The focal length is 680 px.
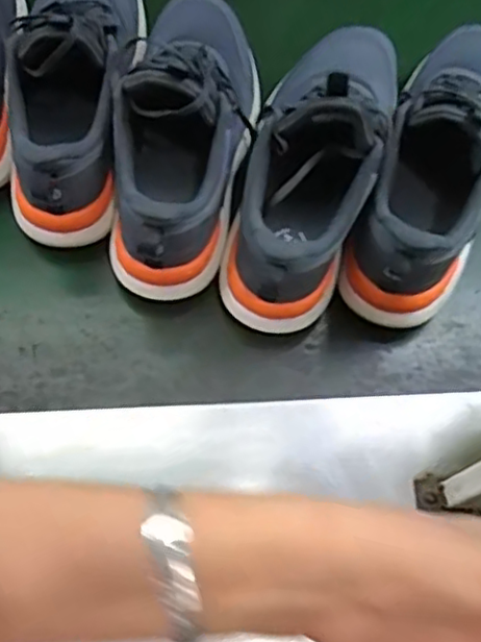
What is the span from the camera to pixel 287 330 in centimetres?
58.7

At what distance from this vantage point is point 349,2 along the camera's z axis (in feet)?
2.628

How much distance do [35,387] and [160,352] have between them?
0.112m

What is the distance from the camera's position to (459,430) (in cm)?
56.7

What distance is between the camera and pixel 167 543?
241 mm

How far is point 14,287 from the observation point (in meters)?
0.618

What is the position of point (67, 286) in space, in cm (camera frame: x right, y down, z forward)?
(-15.8, -3.1, 61.4)

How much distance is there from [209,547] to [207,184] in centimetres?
35.8

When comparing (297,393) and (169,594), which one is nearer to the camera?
(169,594)

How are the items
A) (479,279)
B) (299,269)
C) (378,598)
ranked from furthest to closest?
(479,279) > (299,269) > (378,598)

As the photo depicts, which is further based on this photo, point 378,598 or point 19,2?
point 19,2

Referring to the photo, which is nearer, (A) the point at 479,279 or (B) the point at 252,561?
(B) the point at 252,561

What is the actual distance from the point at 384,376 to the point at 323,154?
0.191 m

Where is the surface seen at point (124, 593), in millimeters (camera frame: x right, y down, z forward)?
(-41, 97, 232)

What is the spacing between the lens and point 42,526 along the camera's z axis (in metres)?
0.241

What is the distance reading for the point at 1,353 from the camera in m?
0.580

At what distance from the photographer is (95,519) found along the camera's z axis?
9.67 inches

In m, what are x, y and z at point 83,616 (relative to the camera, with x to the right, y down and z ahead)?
(-0.057, 0.108, 0.235)

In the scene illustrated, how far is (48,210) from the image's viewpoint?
557 millimetres

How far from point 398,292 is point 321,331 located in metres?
0.077

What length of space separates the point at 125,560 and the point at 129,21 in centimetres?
52.9

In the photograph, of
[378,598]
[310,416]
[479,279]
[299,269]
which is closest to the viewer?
[378,598]

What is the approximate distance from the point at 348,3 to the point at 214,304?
41.3 cm
